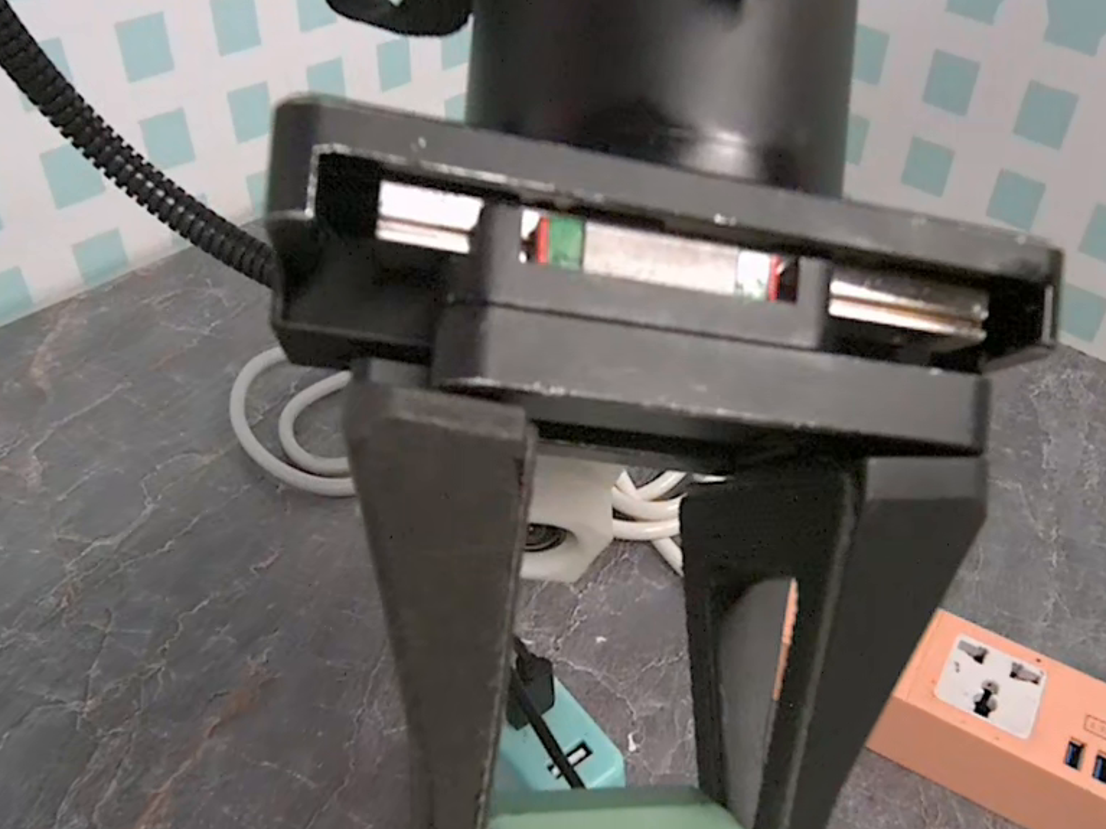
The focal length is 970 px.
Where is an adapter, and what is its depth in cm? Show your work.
Pixel: (1085, 763)
Edge pixels: (1023, 825), (1096, 679)
Span in the image = sqrt((1096 - 1023)**2 + (825 - 679)**2) = 163 px
Actual span ~ 5.6 cm
Depth = focal length * actual span / span in the image = 970 * 5.6 / 163 = 33.3 cm
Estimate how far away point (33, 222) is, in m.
0.542
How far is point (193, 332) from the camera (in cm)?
51.3
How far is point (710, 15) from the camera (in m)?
0.117
